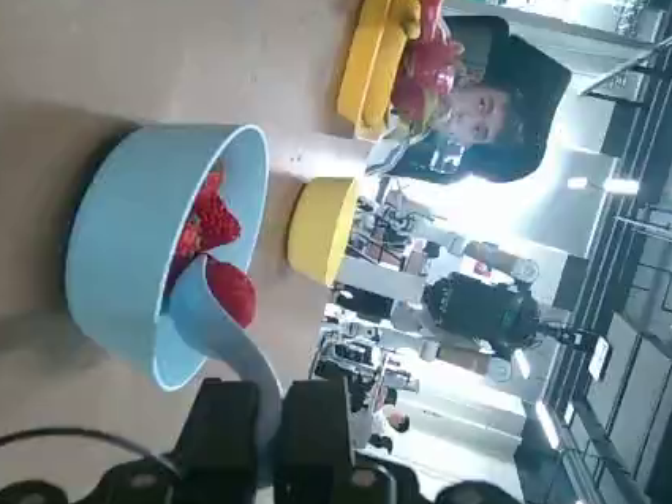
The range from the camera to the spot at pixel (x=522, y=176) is 1.738 metres.
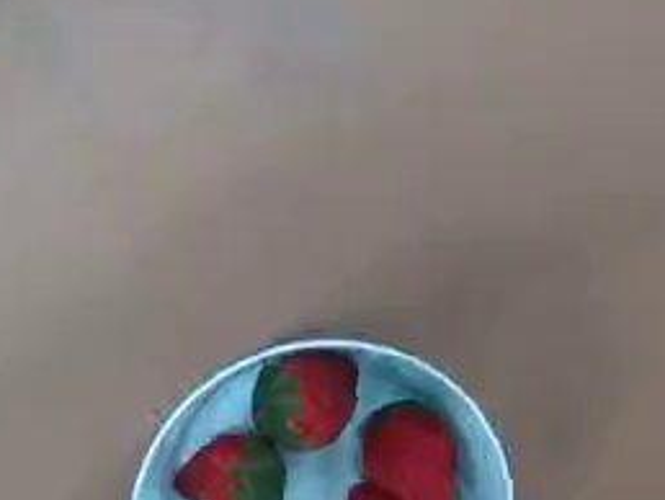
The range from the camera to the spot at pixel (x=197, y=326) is 0.339 metres.
